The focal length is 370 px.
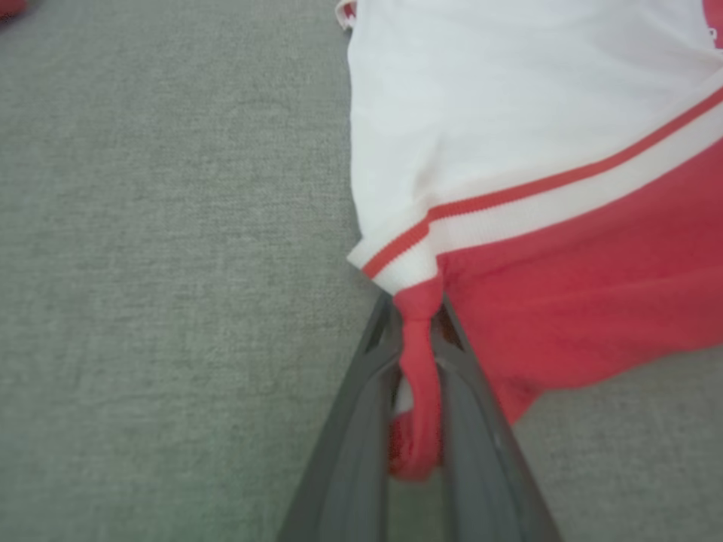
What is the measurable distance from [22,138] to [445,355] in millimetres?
159

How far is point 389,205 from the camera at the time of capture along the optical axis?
0.332 feet

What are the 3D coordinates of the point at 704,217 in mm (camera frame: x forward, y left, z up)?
(97, -100, 15)

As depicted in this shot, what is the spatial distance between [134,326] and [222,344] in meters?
0.024

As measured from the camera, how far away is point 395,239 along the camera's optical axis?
9.1 centimetres

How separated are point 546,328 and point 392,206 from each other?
51mm

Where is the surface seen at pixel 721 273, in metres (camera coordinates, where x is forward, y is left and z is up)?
(0.089, -0.097, -0.001)

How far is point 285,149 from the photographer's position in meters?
0.122

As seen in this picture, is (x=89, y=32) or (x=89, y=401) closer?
(x=89, y=401)

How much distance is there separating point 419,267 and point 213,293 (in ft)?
0.181

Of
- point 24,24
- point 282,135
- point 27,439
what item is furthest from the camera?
point 24,24

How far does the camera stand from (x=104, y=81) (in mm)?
144

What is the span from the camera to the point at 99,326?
0.333 feet

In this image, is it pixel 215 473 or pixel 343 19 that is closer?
pixel 215 473

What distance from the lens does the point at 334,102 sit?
13.1cm

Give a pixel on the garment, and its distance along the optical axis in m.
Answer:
[633, 248], 0.096 m

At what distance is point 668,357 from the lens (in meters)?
0.086

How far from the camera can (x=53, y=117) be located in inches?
5.39
